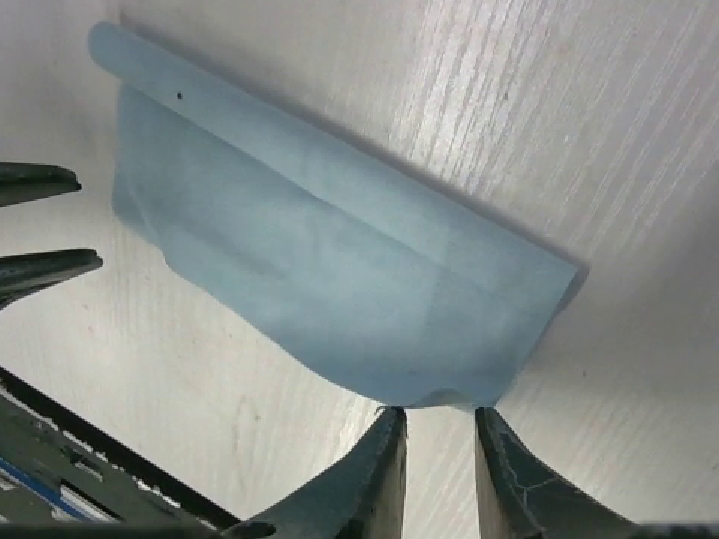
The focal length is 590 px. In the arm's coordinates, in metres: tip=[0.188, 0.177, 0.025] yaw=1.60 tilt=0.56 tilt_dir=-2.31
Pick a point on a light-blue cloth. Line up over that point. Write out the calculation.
Light-blue cloth: pixel (412, 301)
Spot straight below the gripper: (466, 385)
Offset right in the picture ≈ -0.016 m
Offset up in the picture ≈ 0.023 m
Picture right, in the arm's axes = (cos(yaw), sin(yaw)) = (cos(1.60), sin(1.60)) = (-0.029, 1.000)
Picture up, in the arm's axes = (-sin(yaw), cos(yaw)) = (-1.000, -0.029)
Move = offset right × picture right + offset up × picture up = -0.016 × (-0.029, 1.000) + 0.023 × (-1.000, -0.029) = (-0.023, -0.017) m
Goal = tip + move = (0.188, 0.177) + (-0.023, -0.017) = (0.165, 0.160) m
Length of the move = √((-0.023)² + (-0.017)²) = 0.029 m
Lined up before moving (within 0.02 m)? 0.029 ≥ 0.02, so no
